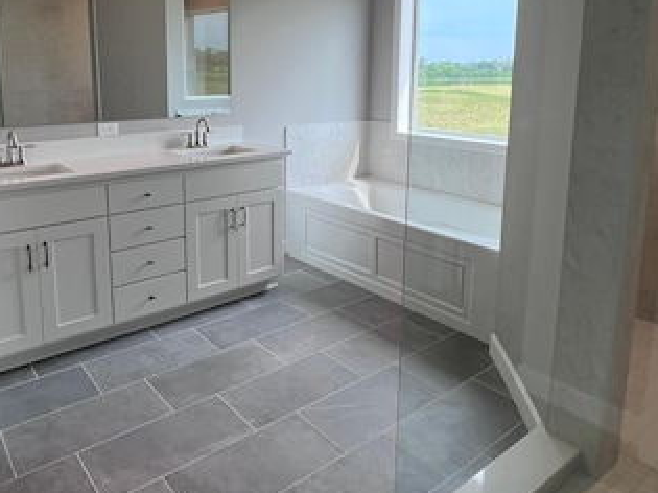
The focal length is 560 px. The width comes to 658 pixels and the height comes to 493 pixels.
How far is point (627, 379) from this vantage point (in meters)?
2.15

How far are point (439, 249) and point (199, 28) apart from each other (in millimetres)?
1957

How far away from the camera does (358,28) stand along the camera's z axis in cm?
416

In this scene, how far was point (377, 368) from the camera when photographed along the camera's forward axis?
272 centimetres

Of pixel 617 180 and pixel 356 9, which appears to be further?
pixel 356 9

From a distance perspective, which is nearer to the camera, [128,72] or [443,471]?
[443,471]

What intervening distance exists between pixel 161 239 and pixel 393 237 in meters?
1.32

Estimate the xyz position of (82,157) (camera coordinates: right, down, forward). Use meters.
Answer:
(-1.38, -0.50, 2.94)

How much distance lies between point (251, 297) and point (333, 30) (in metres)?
2.08

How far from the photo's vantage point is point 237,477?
2.03 m

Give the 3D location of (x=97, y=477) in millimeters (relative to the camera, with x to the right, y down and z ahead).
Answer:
(-803, 769, 1984)

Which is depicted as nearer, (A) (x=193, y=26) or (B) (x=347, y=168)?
(A) (x=193, y=26)

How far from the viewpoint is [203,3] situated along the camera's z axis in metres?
3.23

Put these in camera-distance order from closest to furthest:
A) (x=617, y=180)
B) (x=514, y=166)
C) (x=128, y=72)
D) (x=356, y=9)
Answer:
(x=617, y=180) < (x=514, y=166) < (x=128, y=72) < (x=356, y=9)

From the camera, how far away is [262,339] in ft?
9.60

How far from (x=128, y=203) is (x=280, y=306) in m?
1.10

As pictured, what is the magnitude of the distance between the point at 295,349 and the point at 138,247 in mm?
926

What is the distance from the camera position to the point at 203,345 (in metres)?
2.84

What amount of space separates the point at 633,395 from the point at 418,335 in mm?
955

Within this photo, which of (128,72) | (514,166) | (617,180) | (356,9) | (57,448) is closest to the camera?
(617,180)

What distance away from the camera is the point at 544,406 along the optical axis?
224 cm

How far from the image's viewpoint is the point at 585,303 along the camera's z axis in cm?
196

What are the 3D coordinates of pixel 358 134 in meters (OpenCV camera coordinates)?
(0.22, -0.92, 4.40)
